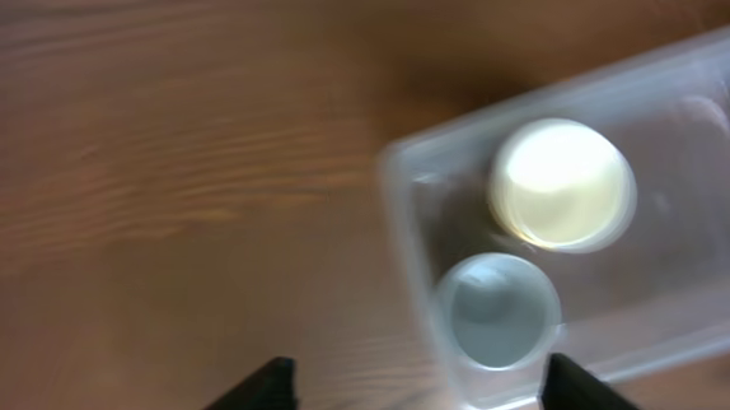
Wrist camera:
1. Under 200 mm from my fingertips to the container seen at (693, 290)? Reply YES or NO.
NO
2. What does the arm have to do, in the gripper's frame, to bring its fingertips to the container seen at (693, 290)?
right: 244 mm, down: 130 mm, forward: 223 mm
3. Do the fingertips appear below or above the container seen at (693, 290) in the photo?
below
